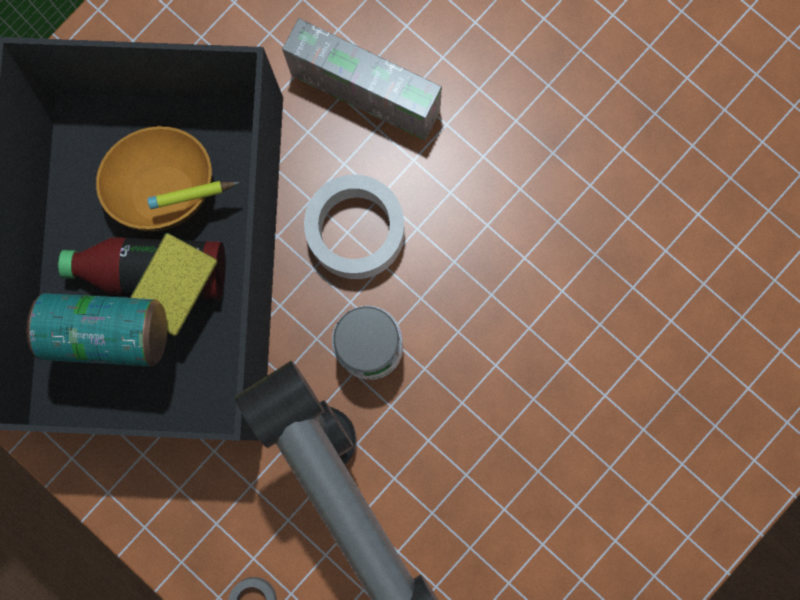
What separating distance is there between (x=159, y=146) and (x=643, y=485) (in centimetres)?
64.0

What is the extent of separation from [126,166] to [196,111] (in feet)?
0.325

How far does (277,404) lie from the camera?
100.3cm

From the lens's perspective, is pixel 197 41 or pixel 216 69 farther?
pixel 197 41

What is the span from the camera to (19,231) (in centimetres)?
121.6

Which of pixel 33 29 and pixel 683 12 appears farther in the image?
pixel 33 29

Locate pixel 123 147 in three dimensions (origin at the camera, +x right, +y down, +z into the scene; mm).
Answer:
(-300, -166, 1278)

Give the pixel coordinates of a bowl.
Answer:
(152, 175)

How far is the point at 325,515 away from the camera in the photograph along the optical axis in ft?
3.379

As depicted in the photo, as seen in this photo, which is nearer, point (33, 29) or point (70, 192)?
point (70, 192)

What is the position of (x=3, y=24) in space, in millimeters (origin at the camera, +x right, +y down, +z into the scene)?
(-658, -457, 1955)

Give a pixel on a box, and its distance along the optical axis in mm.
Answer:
(362,79), 1218 mm

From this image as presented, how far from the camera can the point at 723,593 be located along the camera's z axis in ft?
6.903

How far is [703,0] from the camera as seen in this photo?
4.322 feet

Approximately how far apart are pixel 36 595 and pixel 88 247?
1067 mm

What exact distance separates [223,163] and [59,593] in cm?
114.6

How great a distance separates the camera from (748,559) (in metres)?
2.110

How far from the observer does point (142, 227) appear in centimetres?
122.9

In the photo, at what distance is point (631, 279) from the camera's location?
4.205ft
